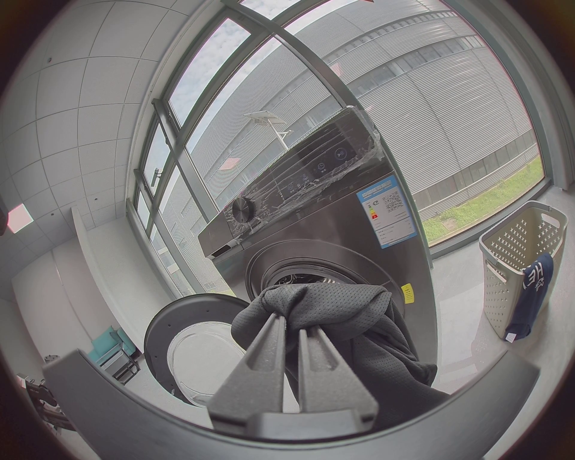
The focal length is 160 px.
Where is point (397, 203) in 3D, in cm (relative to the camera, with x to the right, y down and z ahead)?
(17.1, -4.1, 21.1)

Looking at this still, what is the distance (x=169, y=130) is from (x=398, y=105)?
217.9cm

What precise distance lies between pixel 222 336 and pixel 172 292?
11.171ft

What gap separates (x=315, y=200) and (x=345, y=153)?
93 mm

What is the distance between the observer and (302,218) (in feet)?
0.96

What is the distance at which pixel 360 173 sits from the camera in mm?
219

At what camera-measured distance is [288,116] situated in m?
0.90

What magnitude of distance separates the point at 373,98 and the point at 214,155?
1348 millimetres

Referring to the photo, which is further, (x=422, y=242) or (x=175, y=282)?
(x=175, y=282)

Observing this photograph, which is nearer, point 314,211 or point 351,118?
point 351,118

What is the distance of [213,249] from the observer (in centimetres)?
45.9

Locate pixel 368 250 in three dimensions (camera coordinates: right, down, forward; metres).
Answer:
(0.145, 0.037, 0.261)

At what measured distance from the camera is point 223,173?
1.32m

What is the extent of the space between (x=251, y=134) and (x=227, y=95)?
1.576ft

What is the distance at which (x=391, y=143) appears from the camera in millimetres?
740

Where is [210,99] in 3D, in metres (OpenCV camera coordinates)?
(-0.705, -1.197, 1.071)

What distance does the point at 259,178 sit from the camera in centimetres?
31.1

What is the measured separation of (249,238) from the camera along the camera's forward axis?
1.232 feet

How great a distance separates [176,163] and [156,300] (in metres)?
3.16

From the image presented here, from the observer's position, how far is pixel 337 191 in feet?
0.81

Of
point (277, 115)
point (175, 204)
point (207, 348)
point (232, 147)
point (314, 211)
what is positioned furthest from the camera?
point (175, 204)

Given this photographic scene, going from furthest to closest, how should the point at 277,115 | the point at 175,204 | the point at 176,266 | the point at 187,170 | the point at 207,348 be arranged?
1. the point at 176,266
2. the point at 175,204
3. the point at 187,170
4. the point at 277,115
5. the point at 207,348

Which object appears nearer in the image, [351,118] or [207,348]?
[351,118]
